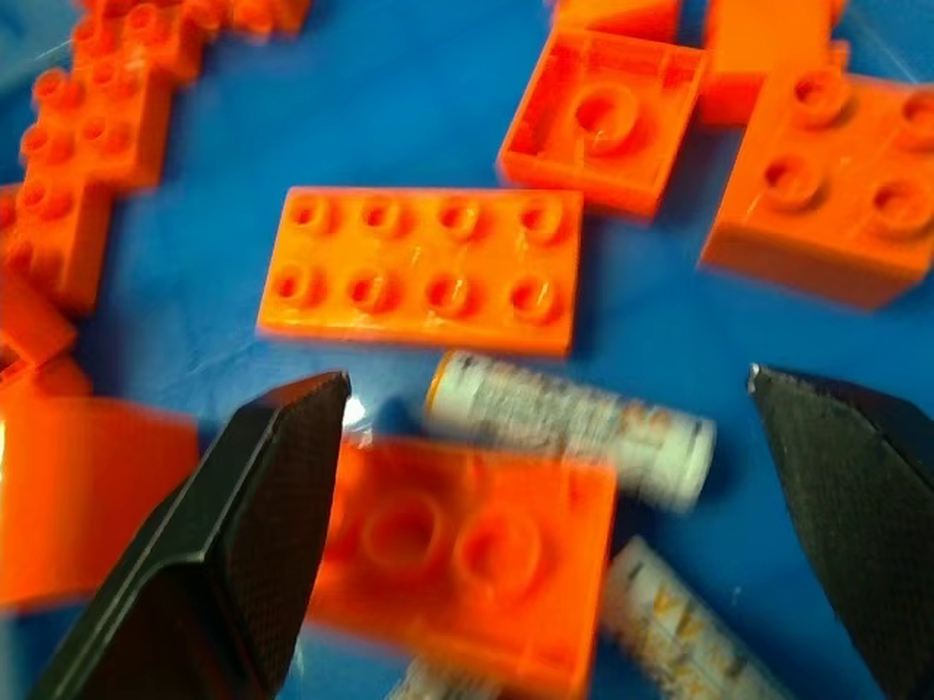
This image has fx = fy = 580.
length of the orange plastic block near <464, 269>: 0.06 meters
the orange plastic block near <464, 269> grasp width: 0.03 meters
